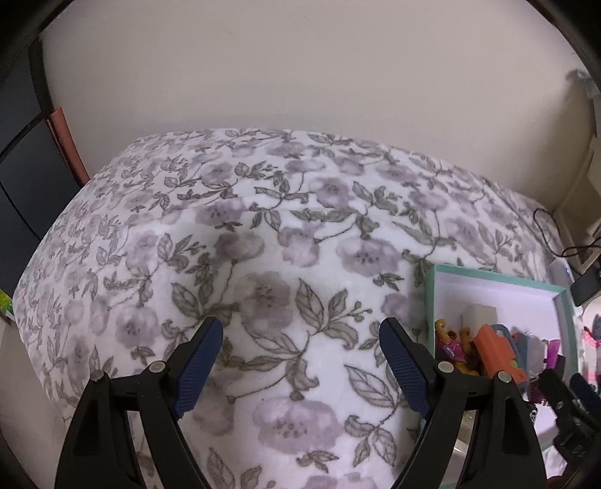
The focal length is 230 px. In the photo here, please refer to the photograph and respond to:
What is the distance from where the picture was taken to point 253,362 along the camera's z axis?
0.20 m

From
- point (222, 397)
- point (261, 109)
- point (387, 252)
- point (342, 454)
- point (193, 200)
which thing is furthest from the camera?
point (261, 109)

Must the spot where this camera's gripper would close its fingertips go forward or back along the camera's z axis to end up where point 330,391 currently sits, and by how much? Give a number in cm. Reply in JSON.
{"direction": "forward", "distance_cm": 4.9}

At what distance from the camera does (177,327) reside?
0.709ft

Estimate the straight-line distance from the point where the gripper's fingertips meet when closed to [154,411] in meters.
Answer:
0.09

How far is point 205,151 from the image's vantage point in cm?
43.4

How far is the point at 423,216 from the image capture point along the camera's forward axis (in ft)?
0.96

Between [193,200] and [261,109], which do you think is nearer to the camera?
[193,200]

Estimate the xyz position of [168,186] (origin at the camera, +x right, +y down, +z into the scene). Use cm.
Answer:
(-24.7, -13.5, 36.9)

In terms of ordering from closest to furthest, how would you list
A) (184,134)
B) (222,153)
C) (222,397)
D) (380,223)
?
(222,397), (380,223), (222,153), (184,134)

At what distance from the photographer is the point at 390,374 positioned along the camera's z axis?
0.18m

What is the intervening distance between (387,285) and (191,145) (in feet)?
1.71

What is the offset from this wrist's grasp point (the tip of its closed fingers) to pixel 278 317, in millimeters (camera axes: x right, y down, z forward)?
(-21, 23, 93)

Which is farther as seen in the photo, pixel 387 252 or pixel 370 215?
pixel 370 215

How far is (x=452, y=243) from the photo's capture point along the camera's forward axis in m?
0.26

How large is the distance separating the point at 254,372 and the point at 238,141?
44.9cm

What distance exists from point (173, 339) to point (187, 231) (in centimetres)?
15.1

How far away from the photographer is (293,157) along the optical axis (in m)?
0.39

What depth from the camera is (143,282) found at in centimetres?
24.9

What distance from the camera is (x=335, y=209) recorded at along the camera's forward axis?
0.975ft

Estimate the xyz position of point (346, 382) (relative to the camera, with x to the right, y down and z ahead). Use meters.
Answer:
(0.043, 0.112, 0.183)

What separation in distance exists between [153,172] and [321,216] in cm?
39.2

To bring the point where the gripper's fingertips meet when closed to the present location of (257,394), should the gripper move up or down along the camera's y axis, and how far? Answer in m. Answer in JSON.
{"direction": "down", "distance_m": 0.087}

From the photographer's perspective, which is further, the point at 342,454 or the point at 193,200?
the point at 193,200

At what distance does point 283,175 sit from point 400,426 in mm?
367

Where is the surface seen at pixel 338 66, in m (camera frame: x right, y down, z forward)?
(0.077, -0.380, 0.334)

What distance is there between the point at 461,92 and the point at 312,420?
0.57 m
